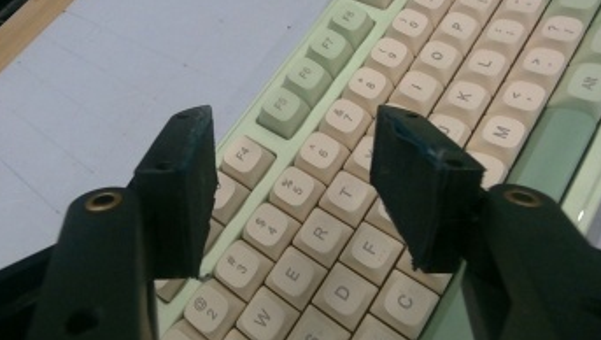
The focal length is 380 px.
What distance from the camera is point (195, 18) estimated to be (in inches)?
10.42

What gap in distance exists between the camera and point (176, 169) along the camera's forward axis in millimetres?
76

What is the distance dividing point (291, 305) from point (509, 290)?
8.8 centimetres

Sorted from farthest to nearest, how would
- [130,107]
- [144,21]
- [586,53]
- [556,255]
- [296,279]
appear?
1. [144,21]
2. [130,107]
3. [586,53]
4. [296,279]
5. [556,255]

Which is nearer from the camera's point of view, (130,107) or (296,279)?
(296,279)

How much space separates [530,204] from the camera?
7.8 centimetres

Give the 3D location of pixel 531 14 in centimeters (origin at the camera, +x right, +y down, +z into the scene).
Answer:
(10.2, -6.9, 17.3)

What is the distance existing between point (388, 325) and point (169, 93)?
0.610 feet

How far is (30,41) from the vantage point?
313 mm

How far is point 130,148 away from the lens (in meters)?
0.23

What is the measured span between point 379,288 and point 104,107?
208mm

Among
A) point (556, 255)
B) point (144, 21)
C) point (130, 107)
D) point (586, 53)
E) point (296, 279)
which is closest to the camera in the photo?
point (556, 255)

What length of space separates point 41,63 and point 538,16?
0.33m

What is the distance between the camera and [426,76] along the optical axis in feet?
0.55

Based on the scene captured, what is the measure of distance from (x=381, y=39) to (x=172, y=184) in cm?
13.4

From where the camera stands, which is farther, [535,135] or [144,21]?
[144,21]

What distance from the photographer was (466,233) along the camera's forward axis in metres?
0.09

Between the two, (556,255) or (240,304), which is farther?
(240,304)

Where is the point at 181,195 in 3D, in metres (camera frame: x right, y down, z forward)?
(-0.025, 0.005, 0.077)

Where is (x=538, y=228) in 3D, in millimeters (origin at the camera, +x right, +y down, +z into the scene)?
(43, 11, 71)

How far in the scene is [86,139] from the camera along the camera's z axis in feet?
0.77

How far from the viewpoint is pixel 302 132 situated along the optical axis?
6.71 inches

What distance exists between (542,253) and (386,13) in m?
0.16
